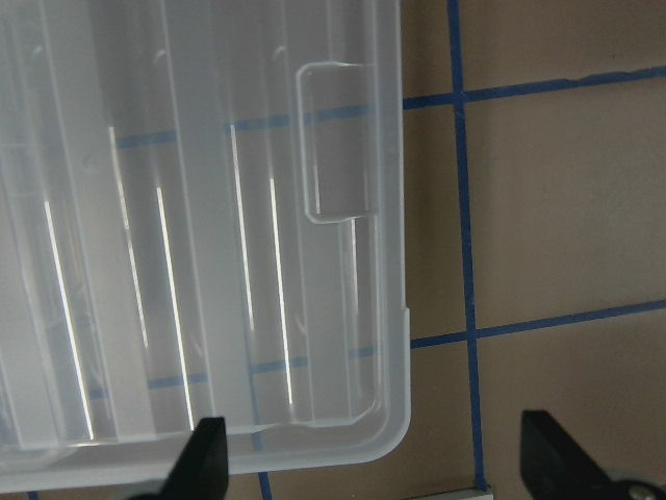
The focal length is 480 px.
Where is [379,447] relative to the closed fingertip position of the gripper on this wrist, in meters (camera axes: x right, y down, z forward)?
(0.016, 0.067, 0.147)

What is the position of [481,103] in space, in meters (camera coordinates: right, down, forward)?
(0.136, -0.136, 0.450)

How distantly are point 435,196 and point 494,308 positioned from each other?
0.136 meters

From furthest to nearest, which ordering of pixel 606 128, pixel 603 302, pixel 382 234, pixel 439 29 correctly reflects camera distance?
pixel 603 302 → pixel 606 128 → pixel 439 29 → pixel 382 234

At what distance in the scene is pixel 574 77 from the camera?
0.451m

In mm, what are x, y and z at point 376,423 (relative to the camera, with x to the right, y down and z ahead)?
(26, 110, 308)

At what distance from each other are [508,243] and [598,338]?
153mm

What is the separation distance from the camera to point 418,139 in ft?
1.488

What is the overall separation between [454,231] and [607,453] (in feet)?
1.087

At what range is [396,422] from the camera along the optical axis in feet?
1.001

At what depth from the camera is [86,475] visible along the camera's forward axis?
314mm

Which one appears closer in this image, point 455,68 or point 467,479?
point 455,68

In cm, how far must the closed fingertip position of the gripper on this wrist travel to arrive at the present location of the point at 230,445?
20.0

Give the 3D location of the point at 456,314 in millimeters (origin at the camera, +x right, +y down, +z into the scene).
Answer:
(125, 66, 500)

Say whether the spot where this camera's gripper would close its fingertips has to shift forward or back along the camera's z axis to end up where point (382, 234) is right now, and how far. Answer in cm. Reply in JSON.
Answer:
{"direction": "forward", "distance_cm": 12.8}

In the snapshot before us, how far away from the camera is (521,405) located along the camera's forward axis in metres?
0.532

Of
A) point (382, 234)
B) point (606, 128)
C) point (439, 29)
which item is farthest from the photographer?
point (606, 128)

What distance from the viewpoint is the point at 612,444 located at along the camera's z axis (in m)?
0.555

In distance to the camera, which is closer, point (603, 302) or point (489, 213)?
point (489, 213)

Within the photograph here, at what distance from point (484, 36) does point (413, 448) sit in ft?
1.396

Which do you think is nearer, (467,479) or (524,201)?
(524,201)

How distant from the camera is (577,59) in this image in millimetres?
447

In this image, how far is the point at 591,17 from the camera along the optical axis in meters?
0.439

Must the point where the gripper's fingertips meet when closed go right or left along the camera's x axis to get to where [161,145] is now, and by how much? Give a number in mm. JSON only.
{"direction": "left", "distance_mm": 151}

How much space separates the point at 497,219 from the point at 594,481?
1.283 feet

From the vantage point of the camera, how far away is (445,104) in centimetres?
44.8

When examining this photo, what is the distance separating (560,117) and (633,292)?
0.670 ft
